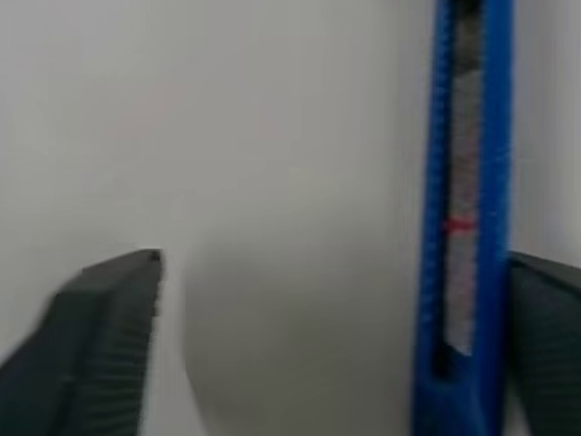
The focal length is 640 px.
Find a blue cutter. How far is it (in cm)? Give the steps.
Location: (467, 154)
Edges: (426, 150), (510, 154)
Size in the image = √((510 − 426)² + (154 − 150)²) = 84 px
Real size ≈ 1.3 cm
Distance = focal length × real size ÷ size in the image = 640 × 1.3 ÷ 84 = 9.9 cm
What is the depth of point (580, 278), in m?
0.08
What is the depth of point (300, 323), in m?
0.10
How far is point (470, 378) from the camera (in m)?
0.09
